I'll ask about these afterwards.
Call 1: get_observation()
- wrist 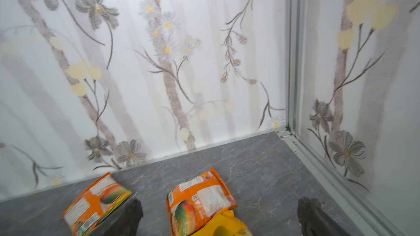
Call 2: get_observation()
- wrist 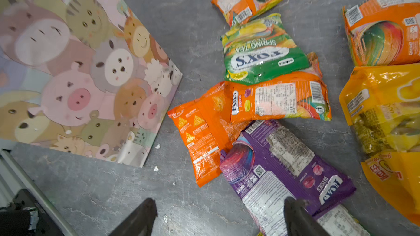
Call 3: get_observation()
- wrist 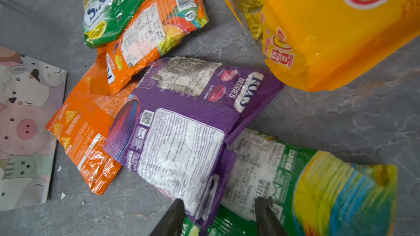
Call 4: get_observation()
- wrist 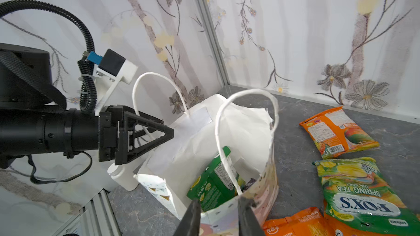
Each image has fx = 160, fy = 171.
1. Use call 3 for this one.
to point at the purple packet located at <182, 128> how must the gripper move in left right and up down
left by 2.6 cm / up by 2.7 cm
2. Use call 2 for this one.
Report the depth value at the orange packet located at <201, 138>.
about 26.3 cm
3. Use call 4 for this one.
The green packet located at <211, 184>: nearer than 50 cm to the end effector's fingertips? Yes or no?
yes
